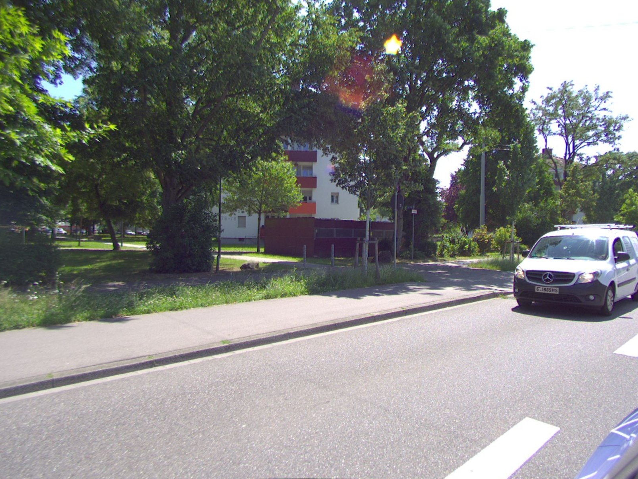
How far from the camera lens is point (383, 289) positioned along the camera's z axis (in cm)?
1030

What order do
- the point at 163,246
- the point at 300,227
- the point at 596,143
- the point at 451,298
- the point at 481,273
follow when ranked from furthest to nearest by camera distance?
the point at 596,143, the point at 300,227, the point at 481,273, the point at 163,246, the point at 451,298

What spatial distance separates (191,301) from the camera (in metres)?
7.63

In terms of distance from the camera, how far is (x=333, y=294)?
9428 mm

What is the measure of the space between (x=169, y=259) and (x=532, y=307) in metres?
10.5

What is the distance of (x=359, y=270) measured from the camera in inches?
453

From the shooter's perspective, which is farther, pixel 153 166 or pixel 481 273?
pixel 481 273

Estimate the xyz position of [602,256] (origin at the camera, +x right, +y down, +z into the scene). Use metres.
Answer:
(6.07, 0.34, 8.70)

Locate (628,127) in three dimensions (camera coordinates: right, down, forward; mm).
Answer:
(27804, -9726, 36475)

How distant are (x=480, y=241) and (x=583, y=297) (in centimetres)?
2013

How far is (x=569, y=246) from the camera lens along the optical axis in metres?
9.89

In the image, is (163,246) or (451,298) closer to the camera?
(451,298)

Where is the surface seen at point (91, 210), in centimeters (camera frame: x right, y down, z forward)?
(-1604, -195, 2736)

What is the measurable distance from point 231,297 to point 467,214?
37381 mm

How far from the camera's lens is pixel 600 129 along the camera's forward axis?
3795 cm

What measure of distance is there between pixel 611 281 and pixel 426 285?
4.30 m

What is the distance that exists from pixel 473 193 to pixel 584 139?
32.9 ft

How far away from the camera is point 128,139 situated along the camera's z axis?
40.9ft

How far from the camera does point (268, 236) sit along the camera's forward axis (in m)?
25.5

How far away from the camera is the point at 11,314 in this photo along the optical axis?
575 centimetres

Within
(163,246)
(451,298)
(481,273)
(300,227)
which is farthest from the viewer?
(300,227)

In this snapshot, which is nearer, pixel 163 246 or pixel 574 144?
pixel 163 246

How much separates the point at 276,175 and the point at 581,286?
22.3m
